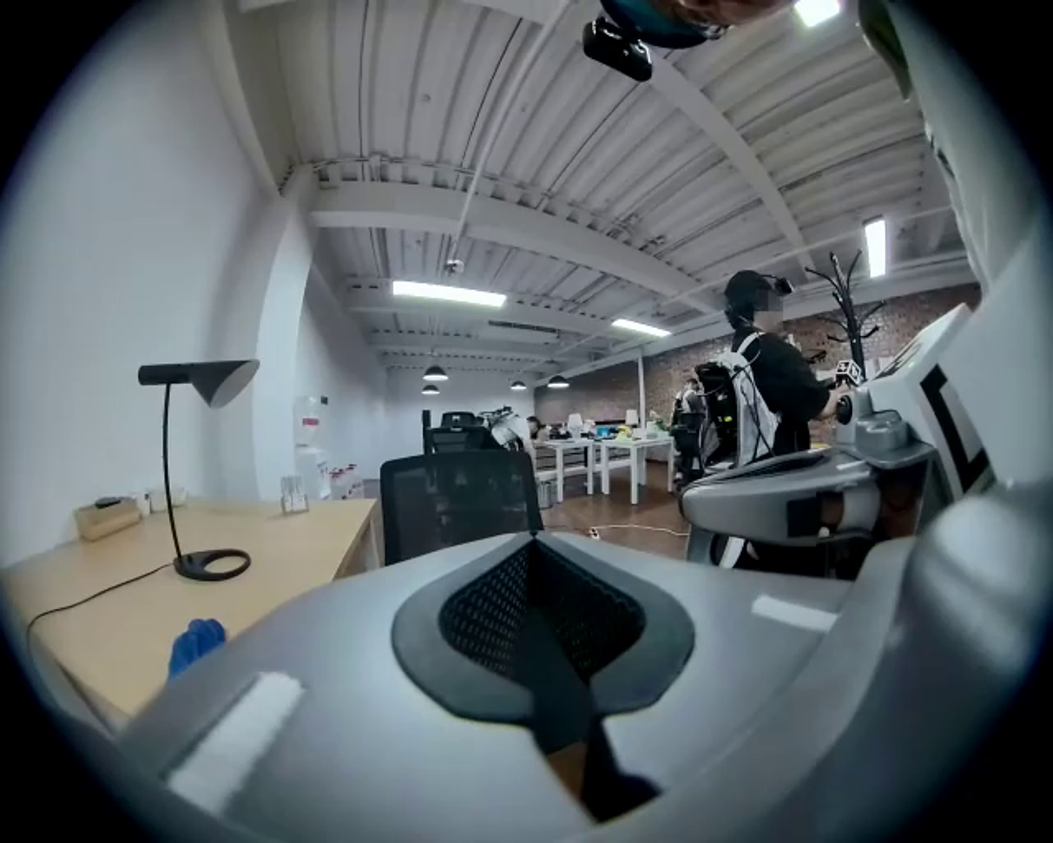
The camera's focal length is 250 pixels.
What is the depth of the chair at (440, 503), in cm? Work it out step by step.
True size ≈ 47.7 cm
Edge pixels: (384, 512), (536, 488)
Apparent size = sqrt((536 - 384)^2 + (512 - 488)^2) = 154 px
Distance from the camera = focal length * true size / apparent size = 250 * 47.7 / 154 = 77.4 cm
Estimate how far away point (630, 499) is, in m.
2.99
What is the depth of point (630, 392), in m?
5.31
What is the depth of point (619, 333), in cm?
474.4
